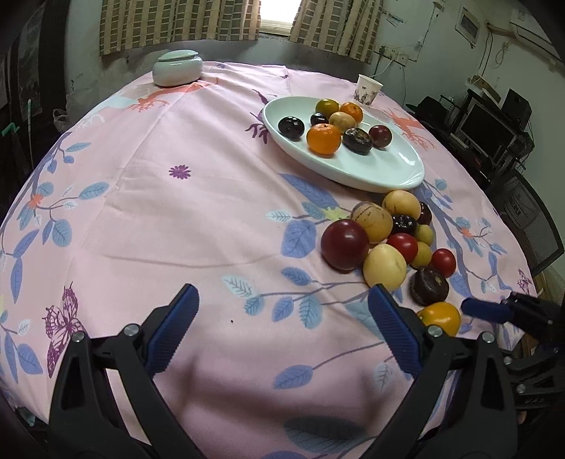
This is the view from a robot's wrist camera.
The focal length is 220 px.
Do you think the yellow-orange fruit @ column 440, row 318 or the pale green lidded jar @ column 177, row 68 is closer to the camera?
the yellow-orange fruit

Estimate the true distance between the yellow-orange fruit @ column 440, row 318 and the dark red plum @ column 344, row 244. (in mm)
101 mm

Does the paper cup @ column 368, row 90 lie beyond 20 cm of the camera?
yes

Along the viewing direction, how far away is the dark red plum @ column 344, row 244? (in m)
0.157 m

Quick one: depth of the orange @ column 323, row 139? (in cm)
25.3 cm

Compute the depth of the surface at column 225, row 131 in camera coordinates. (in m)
0.282 m

